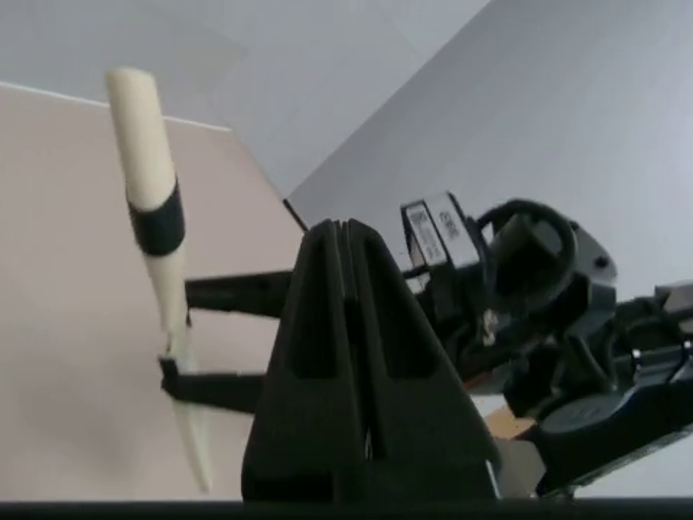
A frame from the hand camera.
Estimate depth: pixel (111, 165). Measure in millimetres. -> 638 mm
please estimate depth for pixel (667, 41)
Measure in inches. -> 45.7 in
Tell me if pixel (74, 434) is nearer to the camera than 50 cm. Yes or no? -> Yes
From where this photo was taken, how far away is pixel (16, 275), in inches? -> 16.8 in
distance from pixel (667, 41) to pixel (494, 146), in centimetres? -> 43.2 cm
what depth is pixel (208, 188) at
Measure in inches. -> 31.1 in
